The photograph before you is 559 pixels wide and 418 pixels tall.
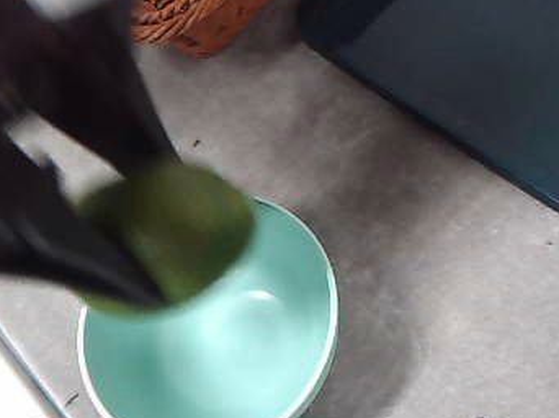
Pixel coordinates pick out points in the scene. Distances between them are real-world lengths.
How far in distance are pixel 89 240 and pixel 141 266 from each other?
0.021 meters

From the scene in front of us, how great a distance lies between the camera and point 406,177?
0.380 meters

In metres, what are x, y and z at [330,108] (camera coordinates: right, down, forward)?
(0.028, -0.055, 0.412)

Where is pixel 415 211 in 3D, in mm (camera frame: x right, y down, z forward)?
(68, 1, 370)

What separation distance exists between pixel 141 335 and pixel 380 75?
0.616ft

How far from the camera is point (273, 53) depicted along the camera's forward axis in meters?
0.440

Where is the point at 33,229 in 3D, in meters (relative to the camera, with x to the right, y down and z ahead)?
(-0.068, 0.006, 0.202)

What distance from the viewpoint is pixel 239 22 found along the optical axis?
439 millimetres

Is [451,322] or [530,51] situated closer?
[451,322]

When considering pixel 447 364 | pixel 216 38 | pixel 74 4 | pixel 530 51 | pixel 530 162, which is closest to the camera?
pixel 74 4

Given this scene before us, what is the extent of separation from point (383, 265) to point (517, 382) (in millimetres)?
83

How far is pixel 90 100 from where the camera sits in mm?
236

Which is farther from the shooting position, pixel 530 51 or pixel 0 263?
pixel 530 51

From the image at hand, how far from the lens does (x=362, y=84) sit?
41.3cm

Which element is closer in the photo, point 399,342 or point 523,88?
point 399,342

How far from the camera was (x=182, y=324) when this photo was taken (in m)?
0.369

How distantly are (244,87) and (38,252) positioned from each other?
9.73 inches

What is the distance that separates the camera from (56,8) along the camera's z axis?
19.2 cm

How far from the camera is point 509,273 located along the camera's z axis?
343mm

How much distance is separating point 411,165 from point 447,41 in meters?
0.074

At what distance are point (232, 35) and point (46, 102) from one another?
0.230 m

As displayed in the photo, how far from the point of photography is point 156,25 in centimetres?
39.0

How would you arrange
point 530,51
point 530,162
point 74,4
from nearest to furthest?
point 74,4
point 530,162
point 530,51
